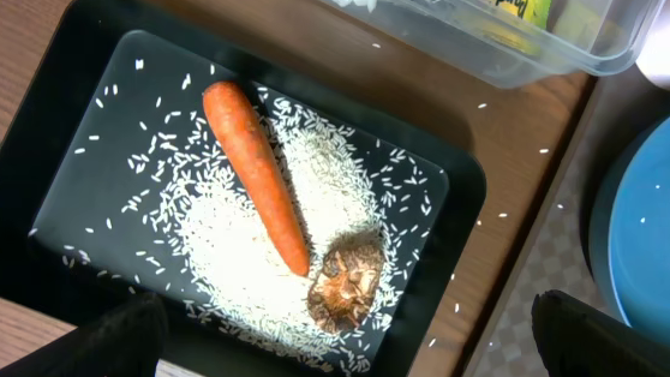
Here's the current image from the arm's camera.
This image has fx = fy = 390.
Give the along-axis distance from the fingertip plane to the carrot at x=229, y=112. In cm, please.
16.1 centimeters
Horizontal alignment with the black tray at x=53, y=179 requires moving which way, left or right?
left
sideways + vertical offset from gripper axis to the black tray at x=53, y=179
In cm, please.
left 19.7 centimeters / down 4.3 centimeters
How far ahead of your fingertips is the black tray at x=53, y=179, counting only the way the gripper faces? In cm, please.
15.7 centimeters
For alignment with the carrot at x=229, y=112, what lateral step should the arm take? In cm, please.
left 7.4 centimeters
